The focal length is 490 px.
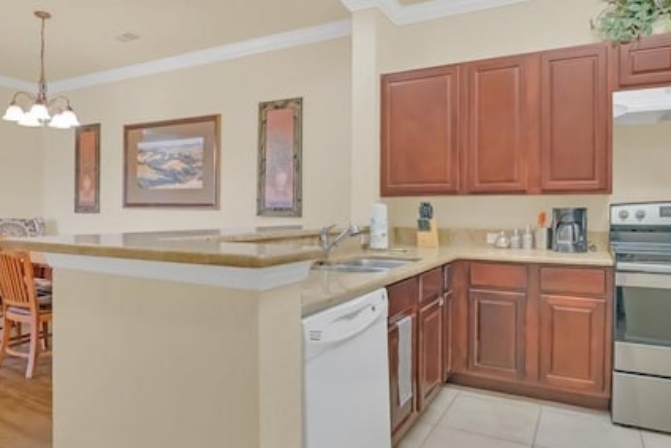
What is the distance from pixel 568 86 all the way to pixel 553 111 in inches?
6.8

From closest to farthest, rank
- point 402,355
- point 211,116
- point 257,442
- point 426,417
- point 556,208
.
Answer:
point 257,442 → point 402,355 → point 426,417 → point 556,208 → point 211,116

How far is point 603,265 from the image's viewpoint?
2.76m

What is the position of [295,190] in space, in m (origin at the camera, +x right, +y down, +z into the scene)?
(-0.38, -0.31, 4.48)

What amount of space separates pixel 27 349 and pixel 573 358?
163 inches

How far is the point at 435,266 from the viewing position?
275 centimetres

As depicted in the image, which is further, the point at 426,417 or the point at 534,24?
the point at 534,24

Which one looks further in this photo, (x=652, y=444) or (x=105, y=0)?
(x=105, y=0)

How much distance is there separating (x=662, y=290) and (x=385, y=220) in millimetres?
1623

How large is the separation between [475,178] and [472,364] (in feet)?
4.01

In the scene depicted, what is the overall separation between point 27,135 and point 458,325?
593cm

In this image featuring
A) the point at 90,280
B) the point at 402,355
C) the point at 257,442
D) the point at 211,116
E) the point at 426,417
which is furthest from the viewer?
the point at 211,116

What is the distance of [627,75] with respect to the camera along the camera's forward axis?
2.89 m

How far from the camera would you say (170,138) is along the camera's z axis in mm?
5219

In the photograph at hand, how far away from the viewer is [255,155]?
4745 millimetres

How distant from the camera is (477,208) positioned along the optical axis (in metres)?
3.71

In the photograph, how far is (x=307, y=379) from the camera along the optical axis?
1.47m

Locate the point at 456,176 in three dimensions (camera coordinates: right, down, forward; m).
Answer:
(0.83, -0.33, 3.37)

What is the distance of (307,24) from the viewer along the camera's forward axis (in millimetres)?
4219

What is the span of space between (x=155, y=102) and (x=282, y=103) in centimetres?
173

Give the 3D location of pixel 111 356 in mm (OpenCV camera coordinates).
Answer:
(-710, 419, 1533)

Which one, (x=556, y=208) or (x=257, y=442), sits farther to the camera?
(x=556, y=208)

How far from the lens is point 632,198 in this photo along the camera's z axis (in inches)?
128
